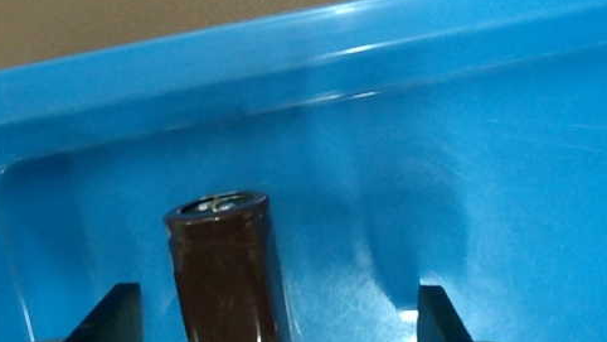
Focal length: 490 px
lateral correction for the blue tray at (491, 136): Right
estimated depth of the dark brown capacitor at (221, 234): 13 centimetres
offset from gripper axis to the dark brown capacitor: Left by 1 centimetre and up by 4 centimetres
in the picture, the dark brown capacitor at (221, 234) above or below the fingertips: Above
